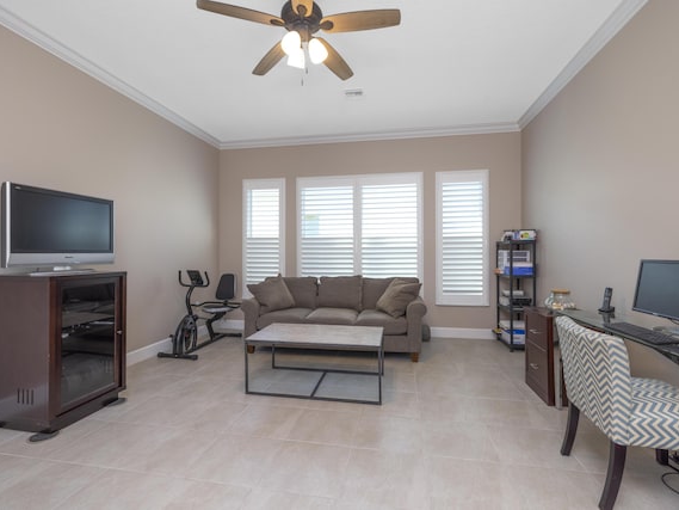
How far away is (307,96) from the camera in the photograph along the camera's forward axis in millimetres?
3676

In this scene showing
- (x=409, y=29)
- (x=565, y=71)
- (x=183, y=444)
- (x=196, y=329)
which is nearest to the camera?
(x=183, y=444)

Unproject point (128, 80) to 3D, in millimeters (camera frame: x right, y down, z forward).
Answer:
(-2195, -1810, 3320)

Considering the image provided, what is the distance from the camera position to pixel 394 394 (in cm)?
283

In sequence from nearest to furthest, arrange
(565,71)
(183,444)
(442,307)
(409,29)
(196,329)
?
(183,444)
(409,29)
(565,71)
(196,329)
(442,307)

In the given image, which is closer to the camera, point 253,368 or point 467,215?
point 253,368

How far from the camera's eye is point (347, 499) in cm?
162

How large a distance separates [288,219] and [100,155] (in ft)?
8.17

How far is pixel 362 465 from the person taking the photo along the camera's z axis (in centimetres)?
189

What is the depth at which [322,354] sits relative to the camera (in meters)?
4.01

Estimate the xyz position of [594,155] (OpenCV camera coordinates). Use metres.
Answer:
(2.21, -0.86, 2.79)

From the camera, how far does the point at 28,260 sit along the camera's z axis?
222cm

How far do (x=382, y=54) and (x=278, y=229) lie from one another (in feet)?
9.62

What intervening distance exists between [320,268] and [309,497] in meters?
3.49

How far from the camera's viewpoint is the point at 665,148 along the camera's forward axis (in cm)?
205

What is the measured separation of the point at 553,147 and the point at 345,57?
2469 millimetres

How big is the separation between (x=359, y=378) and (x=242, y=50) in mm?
3247

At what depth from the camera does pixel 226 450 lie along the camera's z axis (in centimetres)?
202

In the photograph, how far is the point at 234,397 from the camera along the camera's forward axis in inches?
109

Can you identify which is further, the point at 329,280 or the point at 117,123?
the point at 329,280

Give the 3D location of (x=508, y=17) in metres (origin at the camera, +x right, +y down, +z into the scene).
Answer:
(1.28, -1.80, 2.44)

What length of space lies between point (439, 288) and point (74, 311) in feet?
13.5

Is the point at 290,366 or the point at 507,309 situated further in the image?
the point at 507,309
